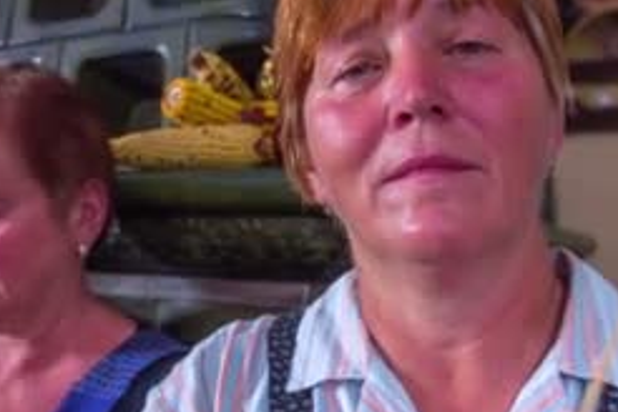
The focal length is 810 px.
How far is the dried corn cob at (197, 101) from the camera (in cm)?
126.8
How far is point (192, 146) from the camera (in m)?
1.21
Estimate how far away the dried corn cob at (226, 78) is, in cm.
133.7
